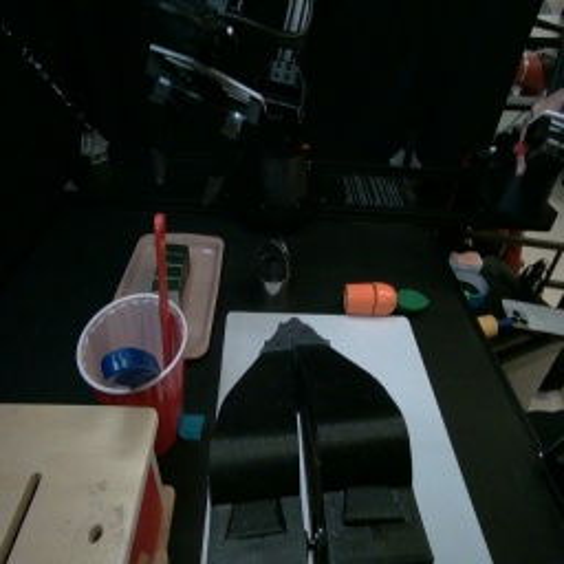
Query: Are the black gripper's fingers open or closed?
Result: Closed, or nearly so
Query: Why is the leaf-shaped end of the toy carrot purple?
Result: The leaf-shaped end of the toy carrot is green, not purple.
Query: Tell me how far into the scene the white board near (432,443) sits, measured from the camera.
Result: 39.5cm.
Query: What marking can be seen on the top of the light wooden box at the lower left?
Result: A slot and a round hole
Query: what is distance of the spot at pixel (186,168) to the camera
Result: 78.3cm.
